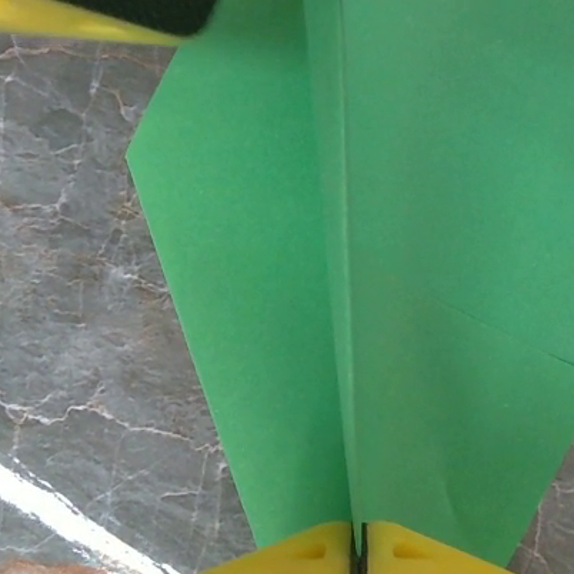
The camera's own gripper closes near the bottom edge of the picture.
### what's the forward distance to the sheet @ (470, 214) from the fingertips along the gripper's axis
(A) 6.1 cm
(B) 1.7 cm
(C) 3.2 cm
C

### Calculate the end-effector-frame translation, excluding approach, that aligns the gripper with the sheet @ (470, 214).
(A) right: 1.9 cm, then down: 4.8 cm
(B) right: 1.9 cm, then up: 4.8 cm
B

